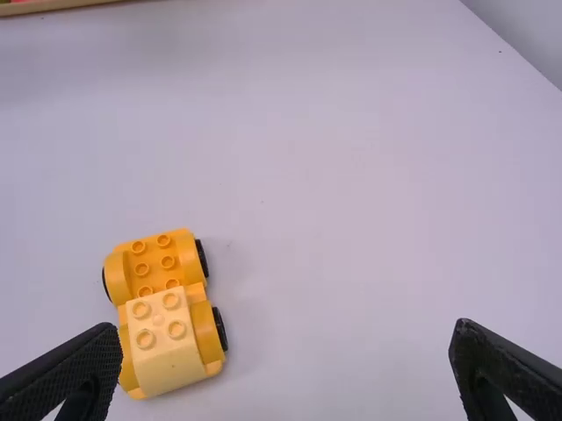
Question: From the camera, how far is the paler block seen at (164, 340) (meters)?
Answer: 0.176

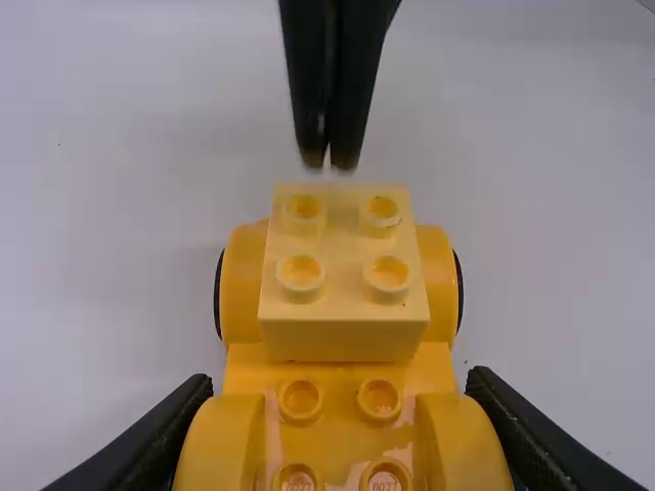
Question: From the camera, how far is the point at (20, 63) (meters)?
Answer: 0.217

